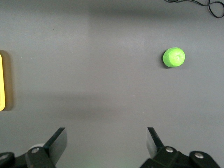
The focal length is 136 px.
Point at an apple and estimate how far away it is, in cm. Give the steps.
Location: (174, 57)
Edges: (173, 47), (173, 67)
Size in pixels = 67 - 47 = 20 px
Real size ~ 7.1 cm
Distance = focal length * real size / size in pixels = 136 * 7.1 / 20 = 48.3 cm
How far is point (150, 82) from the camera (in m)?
0.560
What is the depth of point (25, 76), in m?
0.563
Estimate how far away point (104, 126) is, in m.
0.598
